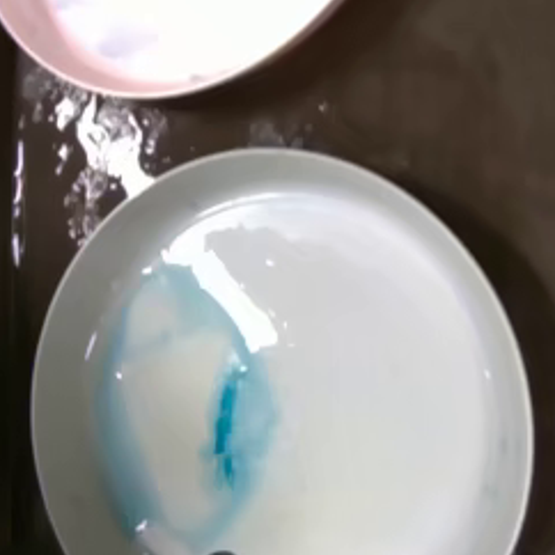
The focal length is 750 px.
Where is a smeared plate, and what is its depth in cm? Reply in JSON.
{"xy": [283, 404], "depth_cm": 26.5}
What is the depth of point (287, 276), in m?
0.26
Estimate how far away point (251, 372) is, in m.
0.27
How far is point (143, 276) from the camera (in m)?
0.28
